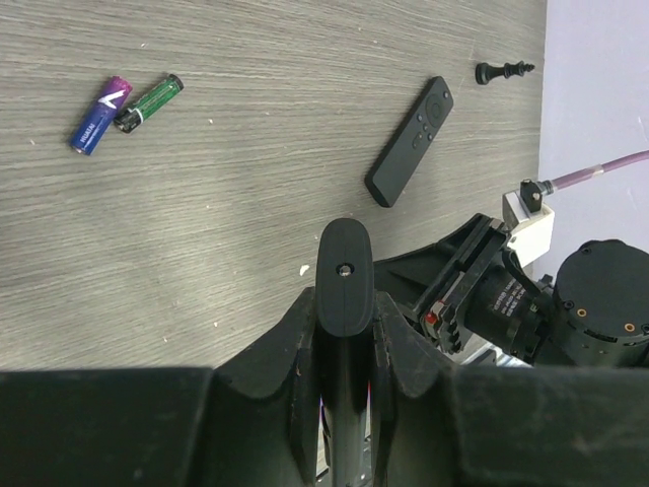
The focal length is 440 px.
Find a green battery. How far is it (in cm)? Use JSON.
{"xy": [155, 98], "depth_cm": 23.7}
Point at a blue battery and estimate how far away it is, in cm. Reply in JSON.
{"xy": [110, 101], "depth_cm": 22.0}
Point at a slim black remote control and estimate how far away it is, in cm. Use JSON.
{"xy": [400, 157], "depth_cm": 40.5}
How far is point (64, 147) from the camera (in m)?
0.21
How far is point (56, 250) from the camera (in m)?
0.22
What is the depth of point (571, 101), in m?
0.67
